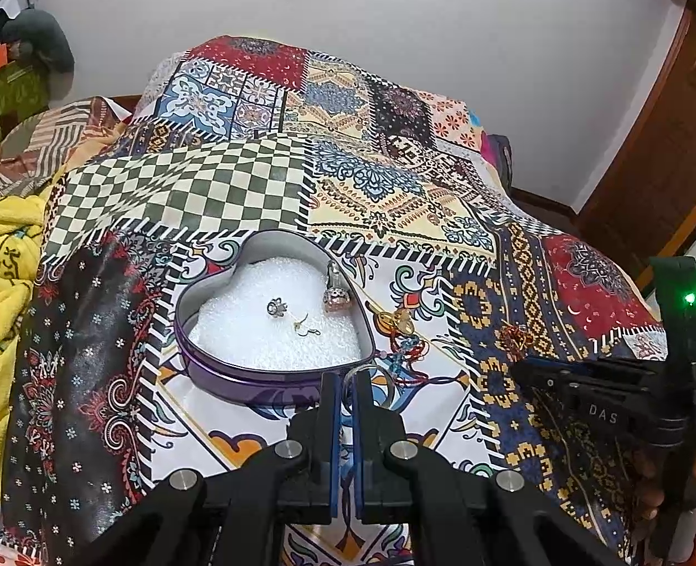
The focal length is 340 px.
Between the surface at 407,151 and the surface at 102,215, the greater distance from the camera belongs to the surface at 407,151.
Seen from the camera, the surface at 339,90 lies at a depth of 24.4 inches.
Looking through the camera, the surface at 261,390 is about 6.0 inches away.
The depth of the surface at 331,20 is 42.0 inches.
As the crow flies, the surface at 339,90 to the surface at 102,215 is 21.5 inches.
Measured from the camera, the farther of the surface at 496,38 and the surface at 474,192 is the surface at 496,38.
Measured in 3D, the distance from the surface at 331,20 to the surface at 261,390 is 56.6 inches.
